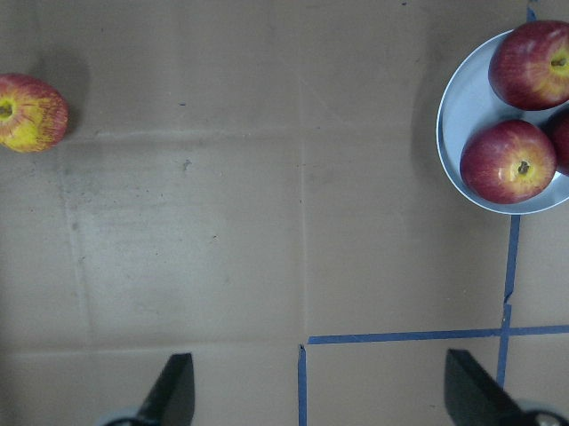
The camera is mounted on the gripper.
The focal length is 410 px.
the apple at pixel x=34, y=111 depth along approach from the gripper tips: 212 mm
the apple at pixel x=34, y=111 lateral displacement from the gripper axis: left by 235 mm
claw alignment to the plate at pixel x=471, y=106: right by 174 mm / up by 139 mm
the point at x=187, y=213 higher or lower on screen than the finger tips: higher
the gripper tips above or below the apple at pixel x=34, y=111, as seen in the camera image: below
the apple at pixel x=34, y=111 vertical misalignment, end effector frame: up by 127 mm
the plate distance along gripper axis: 276 mm
